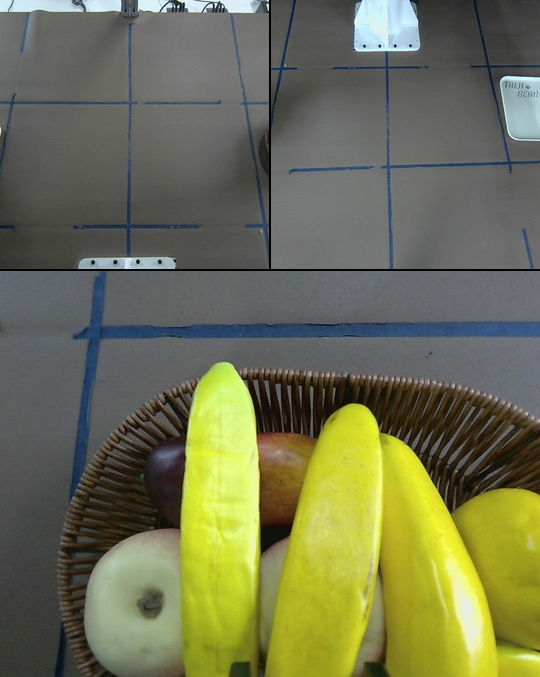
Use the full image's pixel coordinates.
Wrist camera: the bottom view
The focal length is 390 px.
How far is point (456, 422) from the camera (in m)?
0.225
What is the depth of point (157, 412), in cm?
23.9
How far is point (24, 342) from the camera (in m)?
0.305
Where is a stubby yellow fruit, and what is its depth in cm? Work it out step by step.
Pixel: (507, 558)
Endpoints: (496, 490), (496, 637)
Apparent size = 637 - 490 = 147 px
Real size: about 7.0 cm
Distance = focal length * real size / apparent size = 390 * 7.0 / 147 = 18.6 cm
